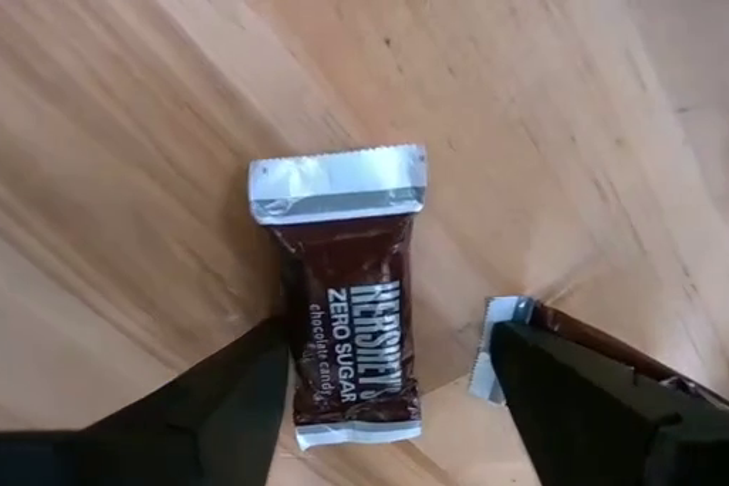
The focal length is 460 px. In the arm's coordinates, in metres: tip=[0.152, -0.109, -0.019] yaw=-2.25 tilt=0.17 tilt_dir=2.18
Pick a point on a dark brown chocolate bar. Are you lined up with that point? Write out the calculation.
Dark brown chocolate bar: pixel (348, 320)
Going straight down, the gripper lands at: (401, 334)
Offset right in the picture ≈ -0.012 m
Offset up in the picture ≈ 0.013 m
Picture right, in the arm's axes = (cos(yaw), sin(yaw)) = (cos(-2.25), sin(-2.25)) = (-0.628, -0.778)
Picture up, in the arm's axes = (-sin(yaw), cos(yaw)) = (0.778, -0.628)
Move = offset right × picture right + offset up × picture up = -0.012 × (-0.628, -0.778) + 0.013 × (0.778, -0.628) = (0.018, 0.001) m
New position = tip + move = (0.152, -0.109) + (0.018, 0.001) = (0.170, -0.108) m
Distance to move = √(0.018² + 0.001²) = 0.018 m
Lined up (within 0.02 m)? 0.018 < 0.02, so yes
